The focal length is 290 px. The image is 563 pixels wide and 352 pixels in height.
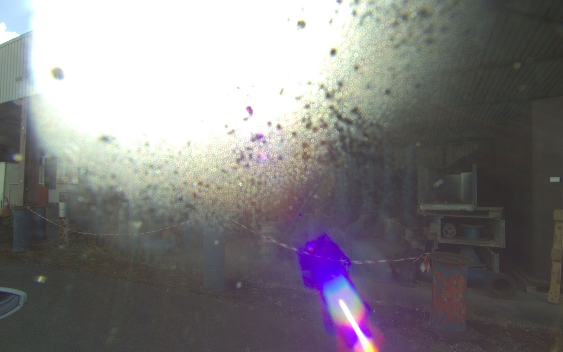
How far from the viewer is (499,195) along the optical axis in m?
6.84

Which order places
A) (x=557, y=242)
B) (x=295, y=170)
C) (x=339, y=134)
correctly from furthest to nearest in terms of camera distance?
(x=295, y=170) → (x=339, y=134) → (x=557, y=242)

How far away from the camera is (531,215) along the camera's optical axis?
173 inches

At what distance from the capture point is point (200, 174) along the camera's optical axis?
1579 cm

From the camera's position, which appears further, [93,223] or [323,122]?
[323,122]

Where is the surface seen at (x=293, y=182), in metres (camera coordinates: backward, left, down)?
(-20.07, -0.83, 0.07)

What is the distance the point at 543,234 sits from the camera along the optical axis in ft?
13.5

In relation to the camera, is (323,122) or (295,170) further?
(295,170)

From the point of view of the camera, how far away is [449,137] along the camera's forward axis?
1546 cm

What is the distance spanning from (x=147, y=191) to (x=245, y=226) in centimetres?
271

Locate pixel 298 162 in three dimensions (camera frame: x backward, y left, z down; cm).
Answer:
(-1997, -119, -128)

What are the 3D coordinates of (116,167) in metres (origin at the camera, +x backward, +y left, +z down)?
(-11.69, 6.72, -0.53)

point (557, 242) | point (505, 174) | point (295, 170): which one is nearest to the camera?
point (557, 242)

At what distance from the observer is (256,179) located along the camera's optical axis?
20596 millimetres

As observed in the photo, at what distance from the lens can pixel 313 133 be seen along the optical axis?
1615 cm

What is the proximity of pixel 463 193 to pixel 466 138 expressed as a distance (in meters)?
11.6

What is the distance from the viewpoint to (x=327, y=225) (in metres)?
6.04

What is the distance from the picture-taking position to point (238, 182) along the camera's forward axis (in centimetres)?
1850

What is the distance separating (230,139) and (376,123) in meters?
9.03

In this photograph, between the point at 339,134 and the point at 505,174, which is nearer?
the point at 505,174

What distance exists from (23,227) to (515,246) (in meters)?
10.3

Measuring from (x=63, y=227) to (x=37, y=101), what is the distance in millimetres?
4060

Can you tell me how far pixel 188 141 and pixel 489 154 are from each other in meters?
16.9
